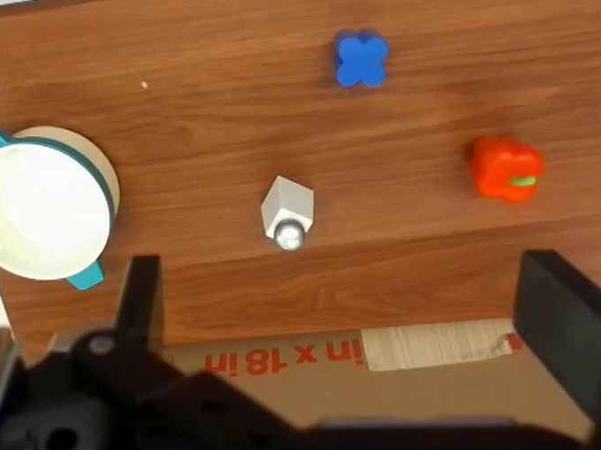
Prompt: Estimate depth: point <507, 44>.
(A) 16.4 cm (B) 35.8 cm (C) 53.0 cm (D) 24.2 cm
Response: C

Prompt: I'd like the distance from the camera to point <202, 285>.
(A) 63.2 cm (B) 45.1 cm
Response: A

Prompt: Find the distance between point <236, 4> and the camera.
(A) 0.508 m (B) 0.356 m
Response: A

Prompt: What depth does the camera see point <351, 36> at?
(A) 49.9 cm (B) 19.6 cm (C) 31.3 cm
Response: A

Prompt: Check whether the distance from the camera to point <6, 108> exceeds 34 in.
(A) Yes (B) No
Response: B

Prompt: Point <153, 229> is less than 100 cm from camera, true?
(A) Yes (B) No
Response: A

